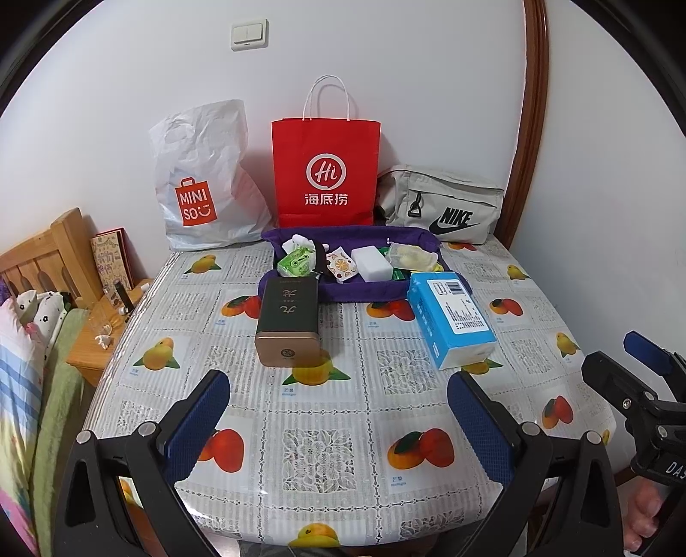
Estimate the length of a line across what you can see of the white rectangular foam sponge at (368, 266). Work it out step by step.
True span ≈ 5.9 cm
Opposite edges: (359, 274), (383, 255)
Span in pixels = √((383 - 359)² + (274 - 255)²) = 31 px
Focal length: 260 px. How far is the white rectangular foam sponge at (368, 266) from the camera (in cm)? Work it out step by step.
Distance = focal length · true span / span in pixels = 260 · 5.9 / 31 = 49.5 cm
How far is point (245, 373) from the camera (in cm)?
33.4
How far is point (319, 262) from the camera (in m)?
0.45
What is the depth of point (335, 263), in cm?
47.5
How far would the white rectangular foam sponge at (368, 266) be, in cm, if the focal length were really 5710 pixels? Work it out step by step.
Distance = focal length · true span / span in pixels = 5710 · 5.9 / 31 = 1086.7 cm
